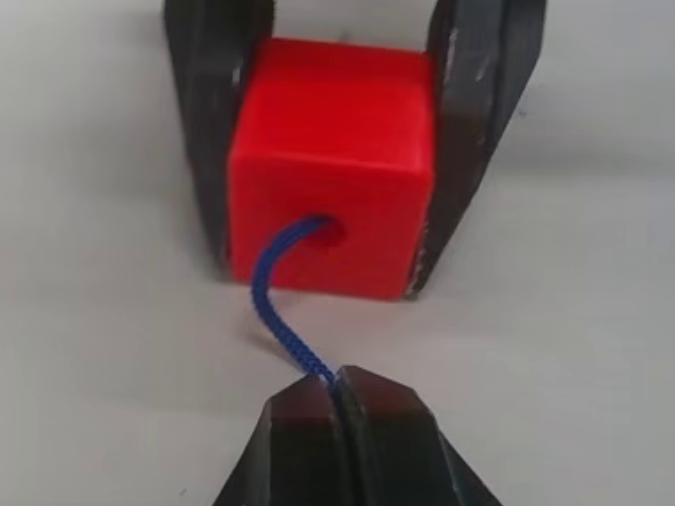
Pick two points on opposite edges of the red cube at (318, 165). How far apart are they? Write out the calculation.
Real size ≈ 3.0 cm
Opposite edges: (229, 155), (432, 179)
Size in the image = √((432 − 229)² + (179 − 155)²) = 204 px
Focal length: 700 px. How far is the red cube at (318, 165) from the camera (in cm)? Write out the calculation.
Distance from the camera = focal length × real size / size in the image = 700 × 3.0 / 204 = 10.3 cm
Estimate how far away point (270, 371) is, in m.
0.111
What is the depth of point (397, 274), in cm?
11.1
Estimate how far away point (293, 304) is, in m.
0.115
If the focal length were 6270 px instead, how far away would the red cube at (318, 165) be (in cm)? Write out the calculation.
Distance from the camera = focal length × real size / size in the image = 6270 × 3.0 / 204 = 92.2 cm
